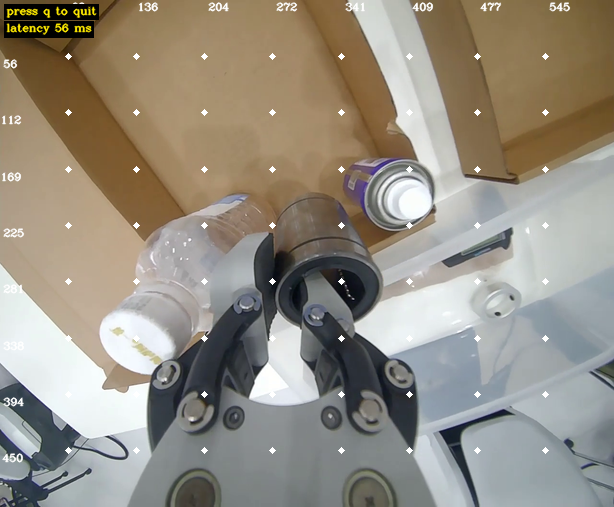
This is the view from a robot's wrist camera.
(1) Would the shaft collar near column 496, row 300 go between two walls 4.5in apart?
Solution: Yes.
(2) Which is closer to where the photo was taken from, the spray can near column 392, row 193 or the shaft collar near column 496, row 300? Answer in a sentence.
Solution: The spray can is closer to the camera.
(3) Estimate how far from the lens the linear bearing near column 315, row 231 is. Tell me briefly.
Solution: Roughly 4.7in from the viewpoint.
